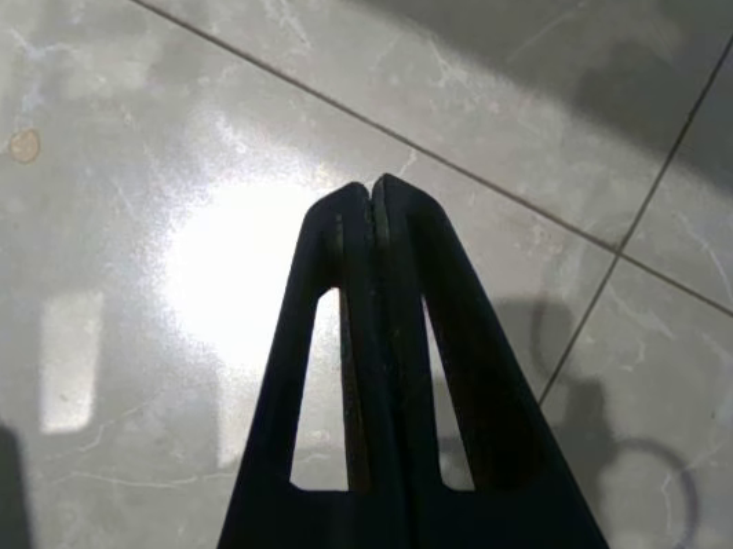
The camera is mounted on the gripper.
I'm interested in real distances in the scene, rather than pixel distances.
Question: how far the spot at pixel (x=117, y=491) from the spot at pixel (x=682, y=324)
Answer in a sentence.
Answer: A string stretched from the spot at pixel (x=117, y=491) to the spot at pixel (x=682, y=324) would measure 16.2 inches.

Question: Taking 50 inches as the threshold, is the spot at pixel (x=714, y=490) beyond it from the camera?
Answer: Nope.

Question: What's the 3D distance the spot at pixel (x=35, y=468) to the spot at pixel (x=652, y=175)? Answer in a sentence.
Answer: The Euclidean distance from the spot at pixel (x=35, y=468) to the spot at pixel (x=652, y=175) measures 19.0 inches.

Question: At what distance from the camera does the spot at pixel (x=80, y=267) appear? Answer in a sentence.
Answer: The spot at pixel (x=80, y=267) lies at roughly 24.5 inches from the camera.

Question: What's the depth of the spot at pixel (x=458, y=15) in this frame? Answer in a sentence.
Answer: Along the camera's viewing axis, the spot at pixel (x=458, y=15) is 24.7 inches out.

